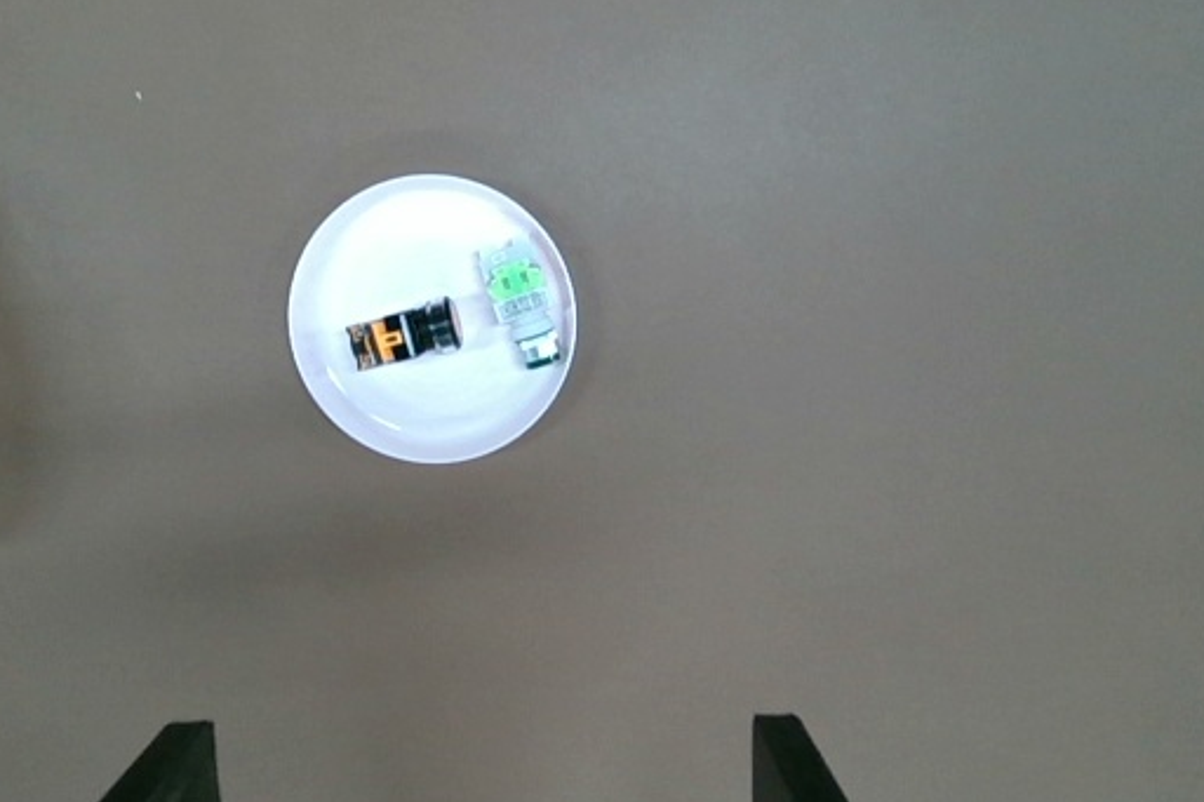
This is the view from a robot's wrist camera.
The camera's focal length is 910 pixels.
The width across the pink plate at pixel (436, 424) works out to 18.5 cm.
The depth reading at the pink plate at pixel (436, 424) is 60.6 cm.
